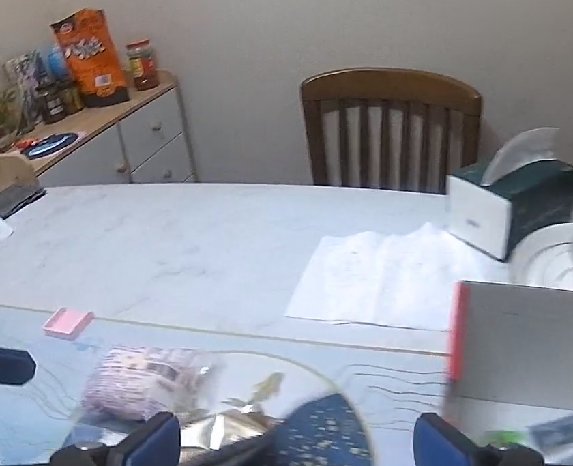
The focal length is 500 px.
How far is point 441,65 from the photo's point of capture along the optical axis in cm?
114.3

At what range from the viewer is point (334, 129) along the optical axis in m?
1.295

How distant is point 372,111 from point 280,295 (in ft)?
2.856

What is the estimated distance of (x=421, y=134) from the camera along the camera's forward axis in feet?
3.948

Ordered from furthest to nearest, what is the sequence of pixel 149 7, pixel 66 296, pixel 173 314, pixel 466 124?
pixel 149 7 → pixel 466 124 → pixel 66 296 → pixel 173 314

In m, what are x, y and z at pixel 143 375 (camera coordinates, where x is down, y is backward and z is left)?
(0.105, -0.361, 0.108)

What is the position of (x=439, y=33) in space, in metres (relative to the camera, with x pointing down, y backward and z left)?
(-0.482, -1.103, -0.354)

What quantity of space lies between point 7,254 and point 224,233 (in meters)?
0.328

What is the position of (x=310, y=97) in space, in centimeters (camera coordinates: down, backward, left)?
(-33.7, -123.3, -5.7)

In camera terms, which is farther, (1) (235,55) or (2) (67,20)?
(1) (235,55)

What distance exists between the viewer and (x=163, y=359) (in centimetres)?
37.9

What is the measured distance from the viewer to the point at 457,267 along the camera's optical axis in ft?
1.618

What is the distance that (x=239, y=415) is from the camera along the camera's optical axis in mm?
303

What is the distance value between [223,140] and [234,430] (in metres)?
1.198

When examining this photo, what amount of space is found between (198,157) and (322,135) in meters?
0.390

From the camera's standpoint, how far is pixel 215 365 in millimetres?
419

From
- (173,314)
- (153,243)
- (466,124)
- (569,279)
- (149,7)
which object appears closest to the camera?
(569,279)

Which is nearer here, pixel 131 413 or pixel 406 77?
pixel 131 413

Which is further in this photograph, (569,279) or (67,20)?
(67,20)

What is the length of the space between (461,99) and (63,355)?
0.950 m

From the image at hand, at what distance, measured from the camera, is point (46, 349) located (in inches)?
18.12

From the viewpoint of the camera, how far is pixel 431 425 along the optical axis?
0.401 ft

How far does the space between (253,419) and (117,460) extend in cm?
20.8
